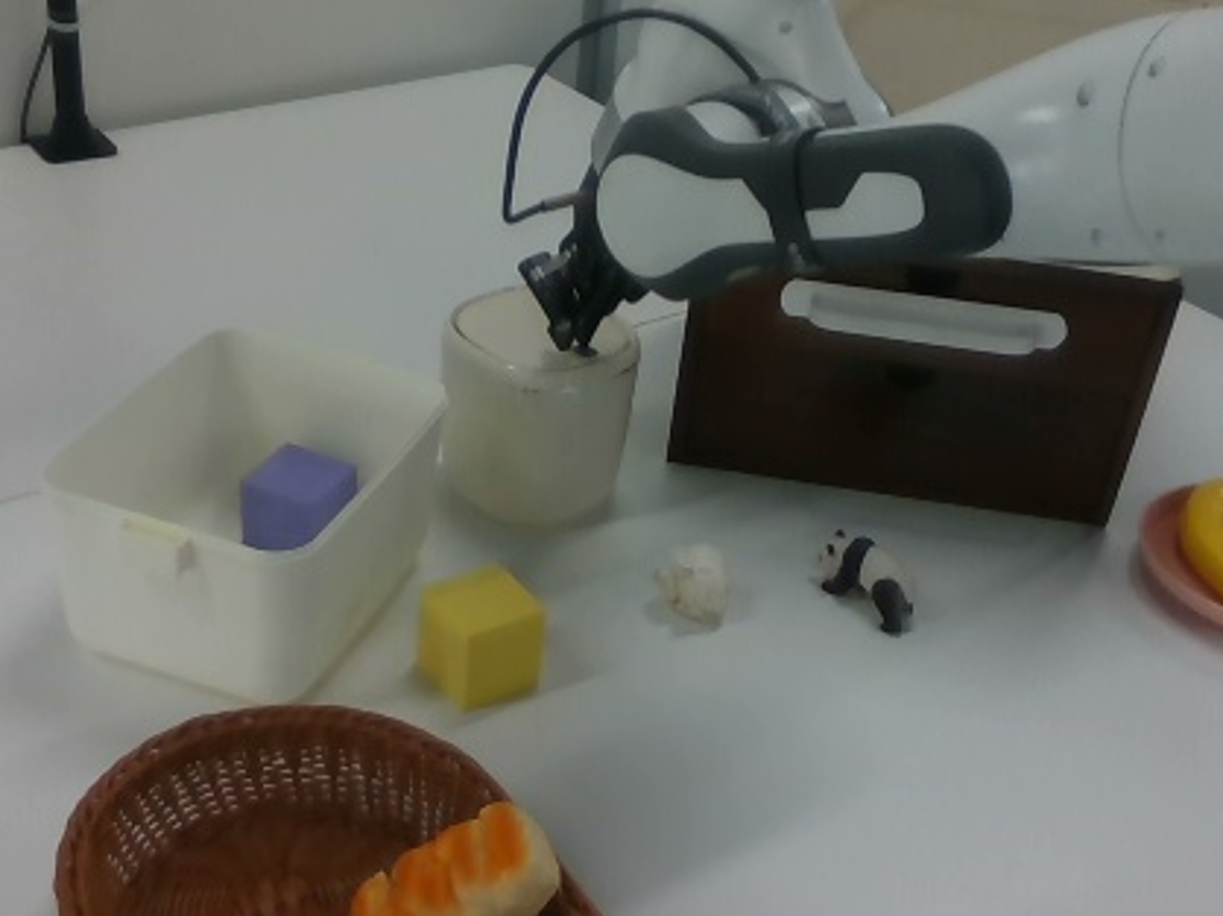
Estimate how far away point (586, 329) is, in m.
1.25
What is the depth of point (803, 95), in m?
0.96
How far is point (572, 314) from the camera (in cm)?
120.3
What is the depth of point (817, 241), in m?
0.86
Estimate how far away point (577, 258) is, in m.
1.14
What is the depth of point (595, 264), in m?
1.16
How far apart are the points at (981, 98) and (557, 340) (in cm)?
48.4
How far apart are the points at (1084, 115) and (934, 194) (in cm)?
7.2
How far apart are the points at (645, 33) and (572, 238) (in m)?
0.17
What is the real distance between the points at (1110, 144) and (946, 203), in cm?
7.6
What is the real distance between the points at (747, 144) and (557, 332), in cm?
36.5
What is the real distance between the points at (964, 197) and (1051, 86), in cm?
6.0
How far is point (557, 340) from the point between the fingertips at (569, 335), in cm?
2.0
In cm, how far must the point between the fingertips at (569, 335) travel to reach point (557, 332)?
2.9
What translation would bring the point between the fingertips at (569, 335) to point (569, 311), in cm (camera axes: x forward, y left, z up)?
-4.9, 0.0, 1.1
